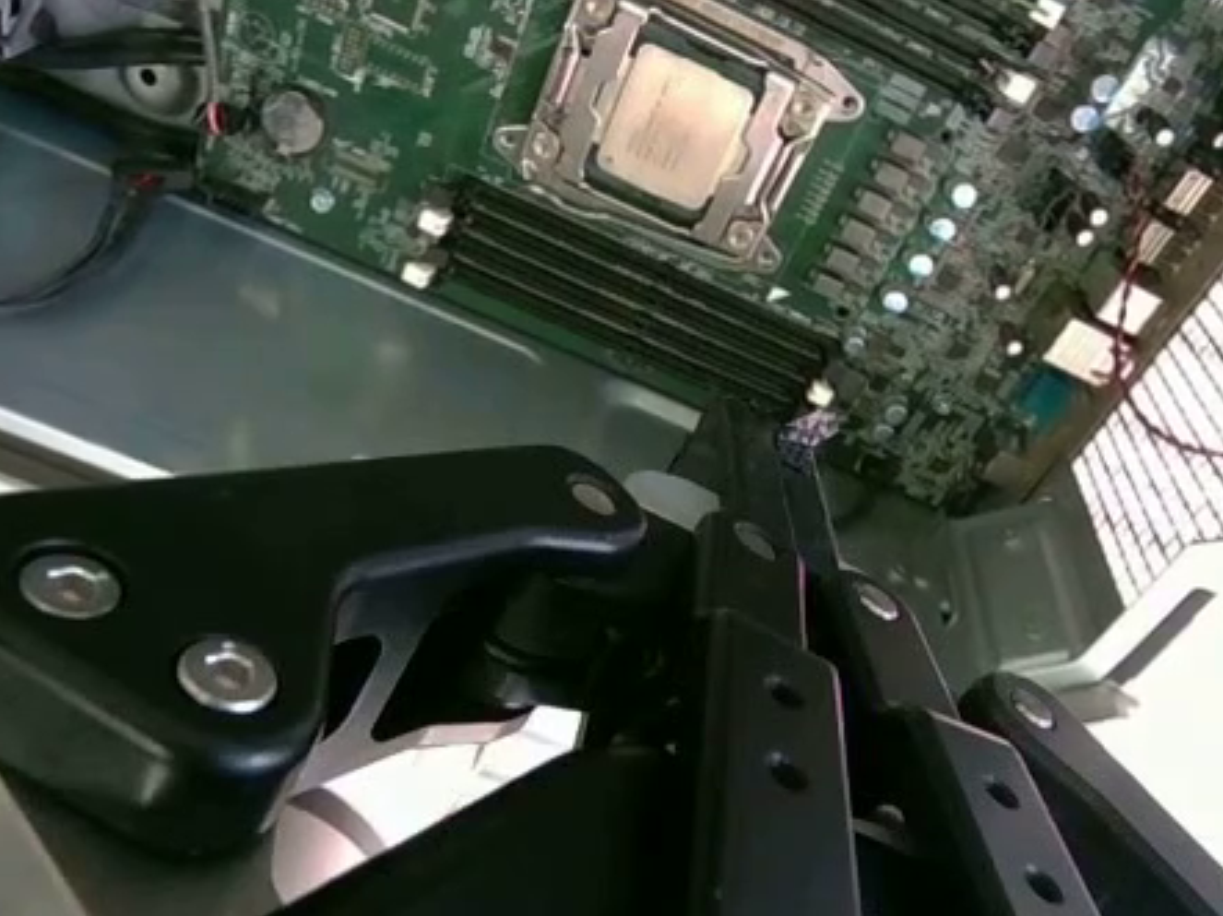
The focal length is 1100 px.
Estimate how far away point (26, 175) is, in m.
0.35
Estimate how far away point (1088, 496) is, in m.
0.35
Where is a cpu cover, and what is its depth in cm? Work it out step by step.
Pixel: (582, 53)
Edges: (622, 224), (722, 7)
Size in pixels = √((722 − 622)² + (224 − 7)²) = 239 px
True size ≈ 7.3 cm
Depth = focal length × true size / size in pixels = 1100 × 7.3 / 239 = 33.6 cm
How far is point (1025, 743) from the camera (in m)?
0.11
